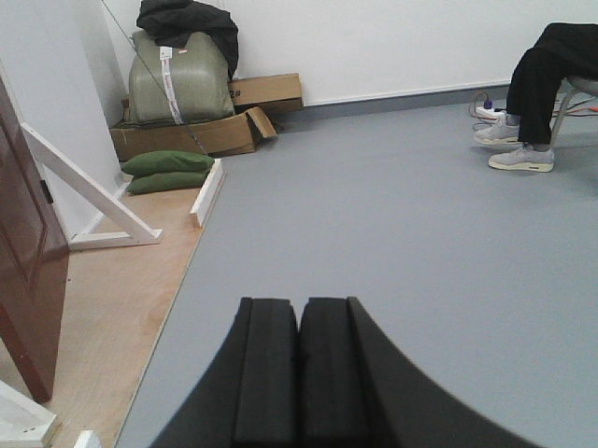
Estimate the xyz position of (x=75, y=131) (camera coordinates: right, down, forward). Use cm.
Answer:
(-103.5, -36.0, 215.4)

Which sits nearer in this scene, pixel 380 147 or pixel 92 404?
pixel 92 404

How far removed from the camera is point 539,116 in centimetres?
213.6

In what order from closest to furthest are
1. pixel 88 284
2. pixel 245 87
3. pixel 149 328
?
pixel 149 328 → pixel 88 284 → pixel 245 87

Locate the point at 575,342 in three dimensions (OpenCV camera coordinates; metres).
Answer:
(0.755, 0.366, 1.279)

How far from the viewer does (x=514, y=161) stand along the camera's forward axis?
2.264 meters

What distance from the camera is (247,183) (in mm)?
2517

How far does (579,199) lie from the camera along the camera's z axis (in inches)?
76.96

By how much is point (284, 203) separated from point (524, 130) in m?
1.180

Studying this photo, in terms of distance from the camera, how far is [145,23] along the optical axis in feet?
9.345

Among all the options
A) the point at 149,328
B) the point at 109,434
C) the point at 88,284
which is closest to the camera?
the point at 109,434

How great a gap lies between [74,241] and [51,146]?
1.441 ft

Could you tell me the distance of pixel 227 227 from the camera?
209.2 centimetres

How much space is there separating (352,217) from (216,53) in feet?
4.983

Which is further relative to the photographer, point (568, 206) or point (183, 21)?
point (183, 21)

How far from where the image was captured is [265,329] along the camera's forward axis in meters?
0.115

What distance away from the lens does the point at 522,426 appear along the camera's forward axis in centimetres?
107.5

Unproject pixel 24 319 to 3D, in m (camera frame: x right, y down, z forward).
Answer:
(-0.739, 0.299, 1.256)

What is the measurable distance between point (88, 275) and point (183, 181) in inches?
30.52

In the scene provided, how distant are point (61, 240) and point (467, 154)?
2.028 metres

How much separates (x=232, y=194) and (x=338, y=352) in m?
2.325

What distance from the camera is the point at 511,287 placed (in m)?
1.506

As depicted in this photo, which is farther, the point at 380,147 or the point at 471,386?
the point at 380,147
